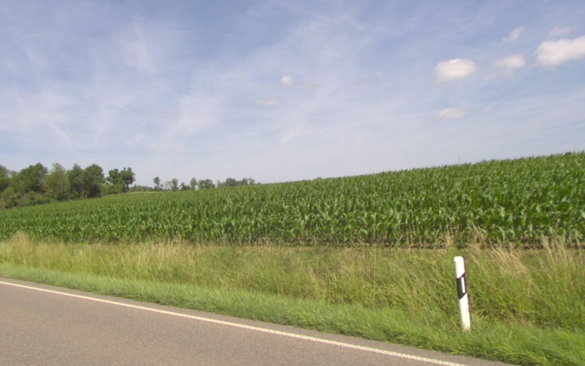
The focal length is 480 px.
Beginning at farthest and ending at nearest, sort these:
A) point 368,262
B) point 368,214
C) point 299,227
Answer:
point 368,214 → point 299,227 → point 368,262

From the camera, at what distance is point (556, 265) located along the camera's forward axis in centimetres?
831

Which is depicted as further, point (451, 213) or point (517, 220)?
point (451, 213)

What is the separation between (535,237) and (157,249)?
10.5 metres

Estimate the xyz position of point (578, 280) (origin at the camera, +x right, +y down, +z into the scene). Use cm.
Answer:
(417, 140, 745)

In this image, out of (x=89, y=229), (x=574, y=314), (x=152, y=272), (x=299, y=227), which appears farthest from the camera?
(x=89, y=229)

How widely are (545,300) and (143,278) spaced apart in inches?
332

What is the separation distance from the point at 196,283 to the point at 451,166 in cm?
2290

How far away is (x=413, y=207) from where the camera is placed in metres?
14.6

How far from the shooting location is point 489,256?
31.2 ft

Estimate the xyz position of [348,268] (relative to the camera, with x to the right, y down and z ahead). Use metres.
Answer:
(1.09, 1.64, 9.64)

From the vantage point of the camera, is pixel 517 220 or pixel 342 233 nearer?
pixel 517 220

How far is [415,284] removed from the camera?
8.45 metres

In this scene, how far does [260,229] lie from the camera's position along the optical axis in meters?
14.8

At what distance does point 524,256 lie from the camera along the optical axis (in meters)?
9.16

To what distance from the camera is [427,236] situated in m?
12.7

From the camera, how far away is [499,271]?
326 inches

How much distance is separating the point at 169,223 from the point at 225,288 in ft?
29.7

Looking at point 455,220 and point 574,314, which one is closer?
point 574,314

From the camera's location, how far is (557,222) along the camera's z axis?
986cm

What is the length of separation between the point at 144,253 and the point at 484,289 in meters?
9.59

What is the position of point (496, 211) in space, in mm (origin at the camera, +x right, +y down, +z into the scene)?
(4527, 630, 11260)

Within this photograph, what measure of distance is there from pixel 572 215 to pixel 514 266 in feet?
7.83
